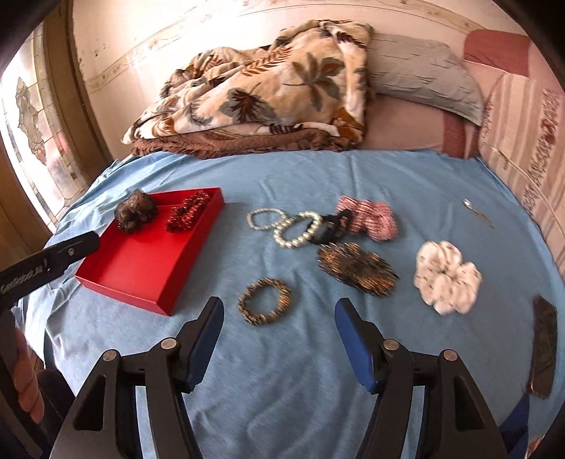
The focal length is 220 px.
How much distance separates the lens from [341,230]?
0.28 m

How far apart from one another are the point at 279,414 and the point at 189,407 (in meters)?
0.09

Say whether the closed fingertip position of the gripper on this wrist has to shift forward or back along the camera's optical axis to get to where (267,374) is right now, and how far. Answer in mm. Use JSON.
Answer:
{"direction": "forward", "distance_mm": 52}

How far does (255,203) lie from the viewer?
1.238 feet

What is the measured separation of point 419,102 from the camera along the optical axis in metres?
0.39

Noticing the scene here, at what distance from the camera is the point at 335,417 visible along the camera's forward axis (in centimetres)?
14.2

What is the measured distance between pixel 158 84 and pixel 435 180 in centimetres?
115.1

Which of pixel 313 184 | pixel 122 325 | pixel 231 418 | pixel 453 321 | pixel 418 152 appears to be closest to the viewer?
pixel 231 418

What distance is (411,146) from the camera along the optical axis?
471 millimetres

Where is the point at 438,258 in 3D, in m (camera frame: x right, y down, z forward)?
(0.185, 0.018, 0.202)

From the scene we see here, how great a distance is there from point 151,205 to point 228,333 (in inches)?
11.60

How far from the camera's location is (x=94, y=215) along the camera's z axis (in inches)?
16.74

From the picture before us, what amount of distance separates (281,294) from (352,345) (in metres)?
0.17

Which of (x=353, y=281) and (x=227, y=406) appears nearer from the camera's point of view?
(x=227, y=406)

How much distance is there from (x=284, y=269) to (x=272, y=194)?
0.558 feet

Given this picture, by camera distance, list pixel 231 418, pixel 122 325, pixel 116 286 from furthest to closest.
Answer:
pixel 116 286
pixel 122 325
pixel 231 418

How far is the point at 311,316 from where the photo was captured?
0.729 feet

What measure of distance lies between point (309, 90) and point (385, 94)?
0.20m

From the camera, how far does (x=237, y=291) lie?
25.7 cm

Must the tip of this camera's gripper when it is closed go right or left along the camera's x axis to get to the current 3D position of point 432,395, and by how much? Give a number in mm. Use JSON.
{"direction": "right", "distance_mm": 48}

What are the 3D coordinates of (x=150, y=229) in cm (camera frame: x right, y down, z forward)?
(-24.4, -2.7, 36.2)

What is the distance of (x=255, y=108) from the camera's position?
1.458 feet

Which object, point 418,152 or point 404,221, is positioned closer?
point 404,221

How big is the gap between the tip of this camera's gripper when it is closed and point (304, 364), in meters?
0.10

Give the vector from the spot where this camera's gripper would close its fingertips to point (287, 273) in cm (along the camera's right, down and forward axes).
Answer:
(1.0, 0.1, 13.9)

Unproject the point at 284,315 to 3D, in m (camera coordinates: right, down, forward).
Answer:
(0.006, 0.078, 0.228)
